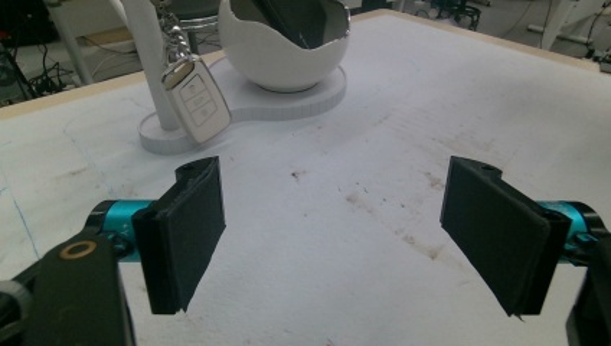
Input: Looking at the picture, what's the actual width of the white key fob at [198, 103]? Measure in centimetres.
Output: 3.7 centimetres
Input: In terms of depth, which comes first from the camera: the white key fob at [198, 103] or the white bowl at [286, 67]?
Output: the white key fob
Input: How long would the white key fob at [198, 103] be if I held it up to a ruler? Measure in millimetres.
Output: 66 millimetres
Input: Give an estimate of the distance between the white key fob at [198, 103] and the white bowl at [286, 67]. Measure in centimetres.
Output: 9.2 centimetres
